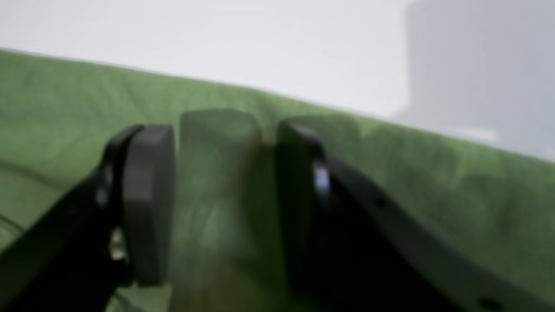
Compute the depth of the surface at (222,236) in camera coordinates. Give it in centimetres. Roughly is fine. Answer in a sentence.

It's 11 cm away.

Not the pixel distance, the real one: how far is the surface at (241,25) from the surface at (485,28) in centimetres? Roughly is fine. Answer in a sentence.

It's about 7 cm.

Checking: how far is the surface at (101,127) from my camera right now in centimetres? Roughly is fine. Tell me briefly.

About 13 cm.

